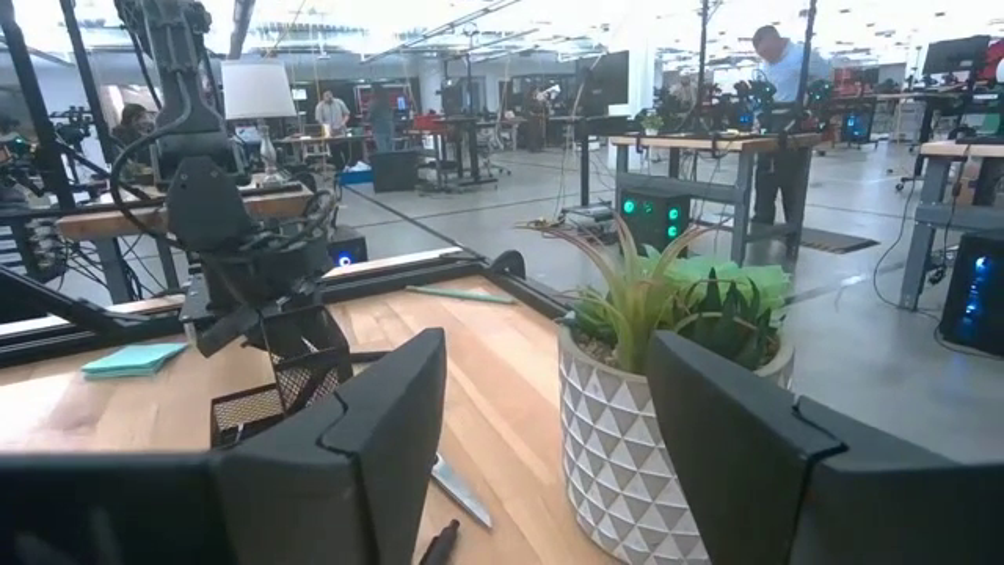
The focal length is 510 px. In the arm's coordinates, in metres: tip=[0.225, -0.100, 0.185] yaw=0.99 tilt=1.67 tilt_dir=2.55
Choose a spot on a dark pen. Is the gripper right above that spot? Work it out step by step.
Dark pen: at (447, 539)
Where the gripper would land: below the picture
Gap right in the picture ≈ -0.052 m
Gap up in the picture ≈ 0.157 m
Picture right, in the arm's axes = (cos(yaw), sin(yaw)) = (cos(0.99), sin(0.99)) = (0.549, 0.836)
Picture up, in the arm's axes = (-sin(yaw), cos(yaw)) = (-0.836, 0.549)
Move = gap right × picture right + gap up × picture up = -0.052 × (0.549, 0.836) + 0.157 × (-0.836, 0.549) = (-0.160, 0.043) m
Goal = tip + move = (0.225, -0.100) + (-0.160, 0.043) = (0.065, -0.057) m
Distance to move = √((-0.160)² + 0.043²) = 0.166 m
Lined up (within 0.02 m)? 0.166 ≥ 0.02, so no
